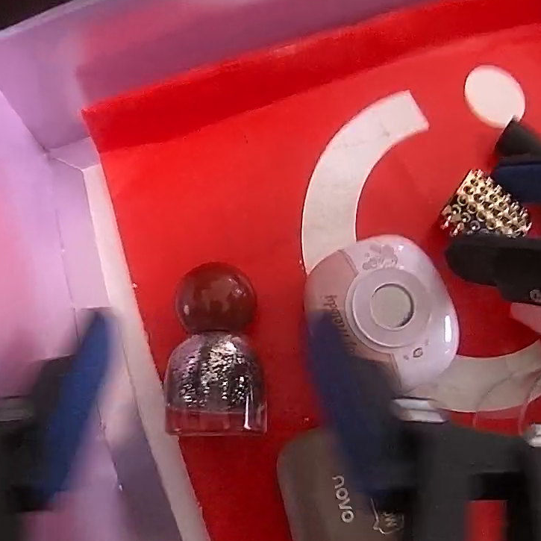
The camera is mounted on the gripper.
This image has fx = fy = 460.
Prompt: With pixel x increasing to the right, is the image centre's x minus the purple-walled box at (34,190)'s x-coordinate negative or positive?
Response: Positive

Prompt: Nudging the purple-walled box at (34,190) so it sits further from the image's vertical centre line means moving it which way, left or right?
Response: Left

